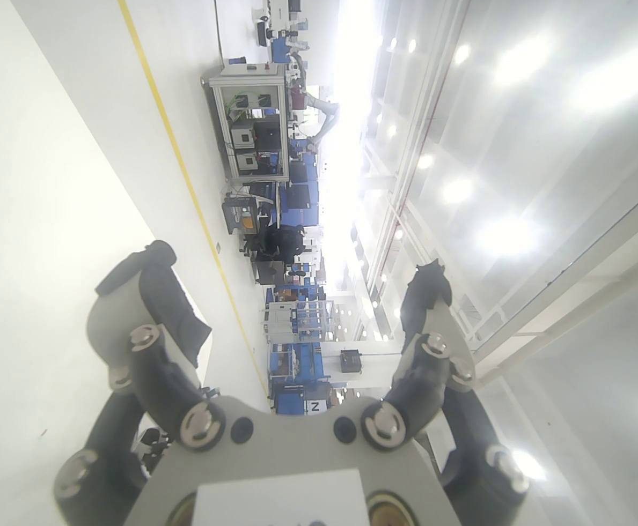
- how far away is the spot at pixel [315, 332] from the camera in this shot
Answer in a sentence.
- The camera is separated from the spot at pixel [315, 332] by 621 centimeters.
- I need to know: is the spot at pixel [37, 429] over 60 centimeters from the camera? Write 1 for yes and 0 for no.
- 0
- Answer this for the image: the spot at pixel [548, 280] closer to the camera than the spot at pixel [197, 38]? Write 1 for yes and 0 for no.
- 0
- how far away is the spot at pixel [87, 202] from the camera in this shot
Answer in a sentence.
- The distance between the camera and the spot at pixel [87, 202] comes out to 35 centimeters.
